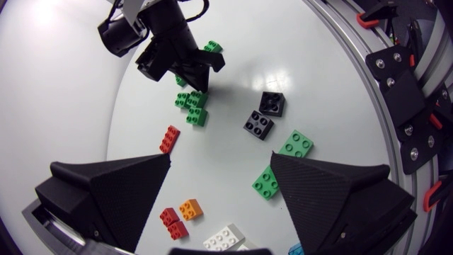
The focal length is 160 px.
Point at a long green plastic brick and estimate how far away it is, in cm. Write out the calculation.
Location: (195, 119)
Opposite edges: (194, 124), (199, 107)
Apparent size = √((199 - 194)² + (124 - 107)²) = 18 px
Physical size ≈ 3.2 cm
Depth = focal length × physical size / apparent size = 160 × 3.2 / 18 = 28.4 cm
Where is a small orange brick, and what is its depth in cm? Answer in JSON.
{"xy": [191, 211], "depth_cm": 23.5}
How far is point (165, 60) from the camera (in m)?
0.222
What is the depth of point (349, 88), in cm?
17.4
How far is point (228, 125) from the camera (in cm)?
27.6
